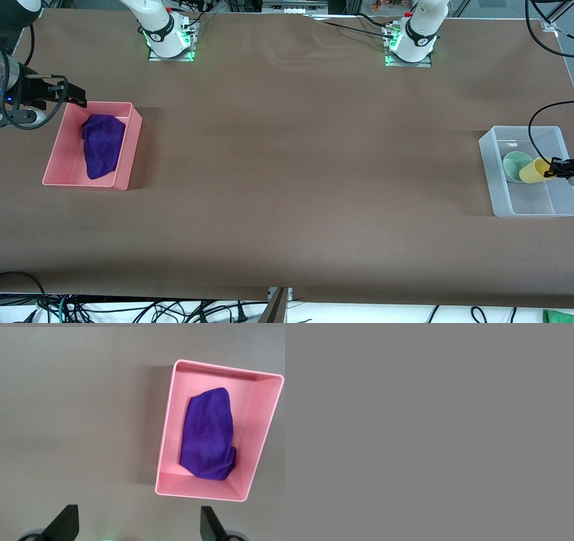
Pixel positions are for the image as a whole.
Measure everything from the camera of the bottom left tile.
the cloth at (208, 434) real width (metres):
0.13
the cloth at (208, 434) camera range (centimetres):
56
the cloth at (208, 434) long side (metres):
0.26
